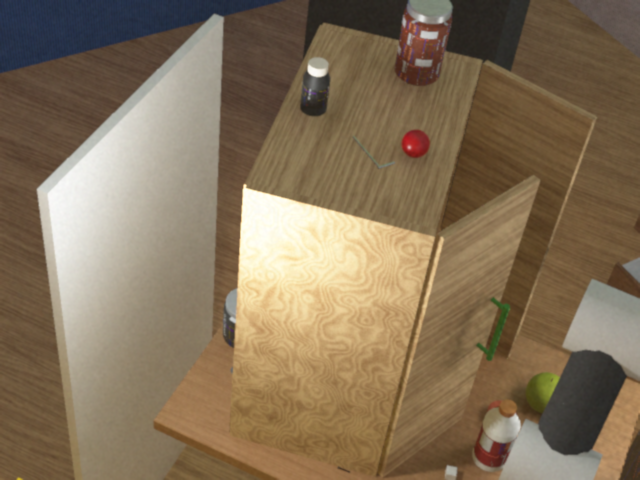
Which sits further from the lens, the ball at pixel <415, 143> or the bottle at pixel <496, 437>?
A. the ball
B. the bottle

B

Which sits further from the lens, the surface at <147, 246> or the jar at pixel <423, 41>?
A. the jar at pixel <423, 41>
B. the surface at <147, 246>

B

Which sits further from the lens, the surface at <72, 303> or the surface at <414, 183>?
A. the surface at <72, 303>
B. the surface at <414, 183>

A

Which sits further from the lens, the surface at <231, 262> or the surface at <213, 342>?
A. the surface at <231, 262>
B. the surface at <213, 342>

A

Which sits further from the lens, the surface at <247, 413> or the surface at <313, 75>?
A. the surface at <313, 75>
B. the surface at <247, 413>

B

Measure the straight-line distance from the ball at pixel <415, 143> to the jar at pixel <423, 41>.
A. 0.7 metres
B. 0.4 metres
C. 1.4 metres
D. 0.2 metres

D

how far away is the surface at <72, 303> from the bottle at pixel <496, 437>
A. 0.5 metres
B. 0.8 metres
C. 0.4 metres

B

